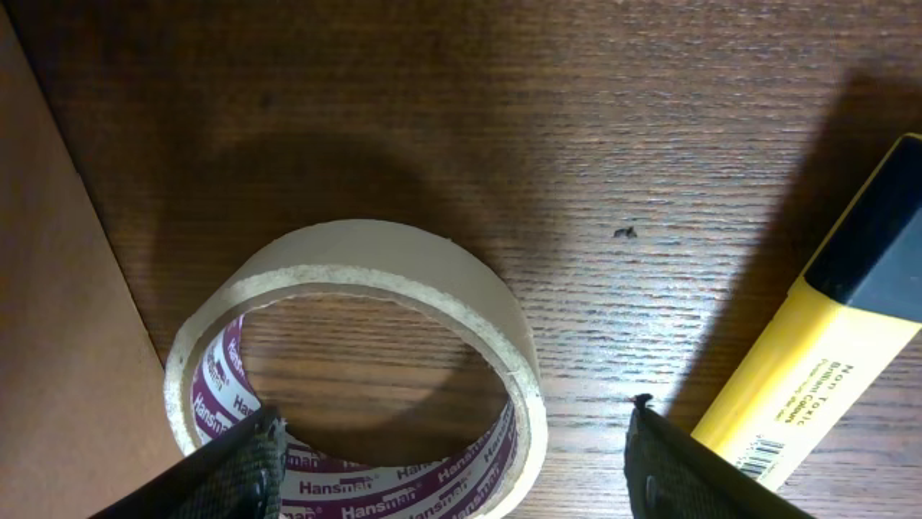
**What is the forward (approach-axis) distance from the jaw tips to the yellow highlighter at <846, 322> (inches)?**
0.5

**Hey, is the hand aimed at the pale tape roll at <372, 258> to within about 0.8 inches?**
No

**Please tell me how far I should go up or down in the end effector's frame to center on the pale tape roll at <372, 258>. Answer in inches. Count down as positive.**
-1.3

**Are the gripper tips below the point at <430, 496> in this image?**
No

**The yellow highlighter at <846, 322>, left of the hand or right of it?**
right

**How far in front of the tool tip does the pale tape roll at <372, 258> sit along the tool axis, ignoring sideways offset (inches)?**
0.5

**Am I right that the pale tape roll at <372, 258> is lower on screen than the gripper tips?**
No

